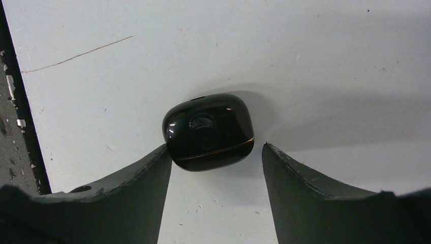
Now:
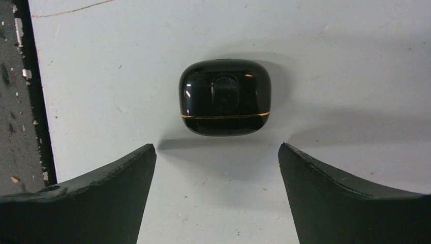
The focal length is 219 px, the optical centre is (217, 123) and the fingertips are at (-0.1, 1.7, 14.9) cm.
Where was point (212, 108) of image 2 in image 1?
[196, 147]
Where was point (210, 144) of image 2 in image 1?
[199, 174]
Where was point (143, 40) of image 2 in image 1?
[123, 84]
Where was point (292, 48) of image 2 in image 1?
[267, 77]
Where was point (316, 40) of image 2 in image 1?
[290, 69]
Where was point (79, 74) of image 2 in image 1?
[69, 119]
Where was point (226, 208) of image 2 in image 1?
[221, 233]
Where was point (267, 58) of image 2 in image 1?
[243, 89]
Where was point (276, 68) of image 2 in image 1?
[254, 97]
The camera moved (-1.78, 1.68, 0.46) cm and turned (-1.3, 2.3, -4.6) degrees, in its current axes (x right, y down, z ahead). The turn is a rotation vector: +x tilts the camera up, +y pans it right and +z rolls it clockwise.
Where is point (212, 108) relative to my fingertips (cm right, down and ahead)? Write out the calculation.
Same point in image 1: (196, 147)
Lens distortion: small
With the camera's turn undone = (196, 147) rotated by (1.3, -2.3, 4.6) degrees = (185, 140)
Disparity in y = 140 - 108 = 32 px
Pixels from centre = 140 - 123 = 17 px
Depth = (focal length * move down - pixels from centre * move ahead) / disparity = (219 * 1.68 - 17 * 0.46) / 32 = (367.92 - 7.82) / 32 = 360.1 / 32 = 11.3 cm
Right of the camera = (x - centre x) * depth / focal length = (212 - 217) * 11.3 / 219 = -0.3 cm
Down from the camera = (y - centre y) * depth / focal length = (108 - 123) * 11.3 / 219 = -0.8 cm
From the fingertips = (right, down, depth) - fingertips = (-0.3, -0.8, 11.3) - (-0.1, 1.7, 14.9) = (-0.2, -2.5, -3.6) cm
Between the fingers? no
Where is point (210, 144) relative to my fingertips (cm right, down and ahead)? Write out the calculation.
Same point in image 1: (199, 174)
Lens distortion: small
With the camera's turn undone = (199, 174) rotated by (1.3, -2.3, 4.6) degrees = (186, 167)
Disparity in x = 186 - 210 = -24 px
Pixels from centre = 186 - 217 = -31 px
Depth = (focal length * move right - pixels from centre * move ahead) / disparity = (219 * (-1.78) - (-31) * 0.46) / (-24) = (-389.82 - (-14.26)) / (-24) = -375.56 / (-24) = 15.6 cm
Right of the camera = (x - centre x) * depth / focal length = (210 - 217) * 15.6 / 219 = -0.5 cm
Down from the camera = (y - centre y) * depth / focal length = (144 - 123) * 15.6 / 219 = 1.5 cm
From the fingertips = (right, down, depth) - fingertips = (-0.5, 1.5, 15.6) - (-0.1, 1.7, 14.9) = (-0.4, -0.2, 0.7) cm
Between the fingers? maybe
